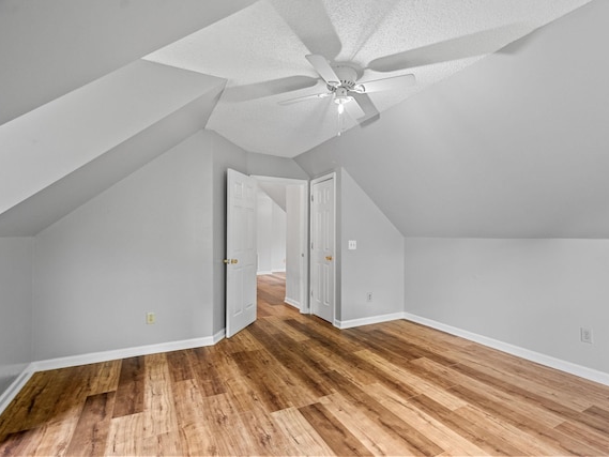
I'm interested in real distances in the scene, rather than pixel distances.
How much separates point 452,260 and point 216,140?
3291 millimetres

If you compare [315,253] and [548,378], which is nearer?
[548,378]

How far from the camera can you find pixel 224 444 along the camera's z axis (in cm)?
187

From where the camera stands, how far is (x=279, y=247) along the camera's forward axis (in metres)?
9.47

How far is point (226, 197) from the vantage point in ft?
12.5

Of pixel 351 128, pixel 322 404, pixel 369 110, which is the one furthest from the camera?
pixel 351 128

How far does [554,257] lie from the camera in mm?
2926

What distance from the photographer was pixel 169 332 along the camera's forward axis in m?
3.38

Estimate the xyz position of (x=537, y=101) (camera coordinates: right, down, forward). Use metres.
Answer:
(1.58, -0.87, 2.05)

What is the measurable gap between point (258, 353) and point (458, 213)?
269 centimetres

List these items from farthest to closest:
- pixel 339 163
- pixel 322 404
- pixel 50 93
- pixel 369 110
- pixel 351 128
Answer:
pixel 339 163 → pixel 351 128 → pixel 369 110 → pixel 322 404 → pixel 50 93

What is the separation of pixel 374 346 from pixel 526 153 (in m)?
2.40

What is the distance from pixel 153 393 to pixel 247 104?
2.58 meters

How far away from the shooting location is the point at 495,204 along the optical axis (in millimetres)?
3036

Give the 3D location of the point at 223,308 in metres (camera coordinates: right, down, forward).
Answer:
(-0.98, 0.97, 3.79)

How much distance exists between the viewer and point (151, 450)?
1836mm

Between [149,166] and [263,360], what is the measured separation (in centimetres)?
233

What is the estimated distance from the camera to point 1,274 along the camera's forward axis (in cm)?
231

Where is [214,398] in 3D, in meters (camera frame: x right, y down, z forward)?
(-0.69, 1.30, 2.40)

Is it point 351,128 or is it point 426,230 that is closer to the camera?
point 351,128

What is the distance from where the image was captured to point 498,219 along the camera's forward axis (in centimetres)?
318

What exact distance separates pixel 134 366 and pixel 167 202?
5.39ft

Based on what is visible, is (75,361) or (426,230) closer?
(75,361)
